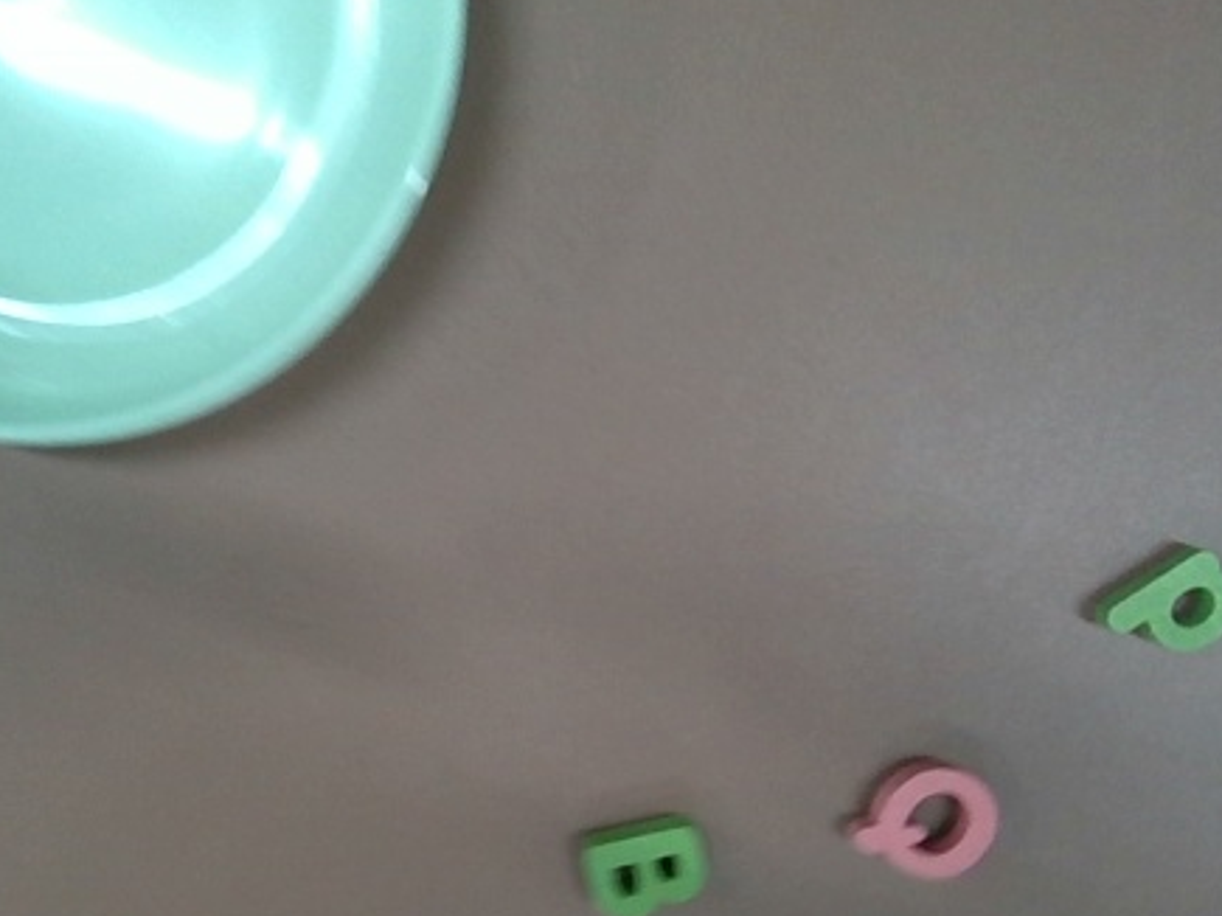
Input: Is the small green foam letter at x=647, y=864's width bigger than 5.4 centimeters?
Options: Yes | No
Output: No
Input: How far into the scene is the small green foam letter at x=647, y=864, counting from the camera?
Options: 53.3 centimeters | 30.1 centimeters
Output: 30.1 centimeters
Input: Tell me the distance from the viewpoint to the green plate.
Options: 271.5 centimeters | 56.5 centimeters | 123.9 centimeters | 25.8 centimeters
Output: 25.8 centimeters
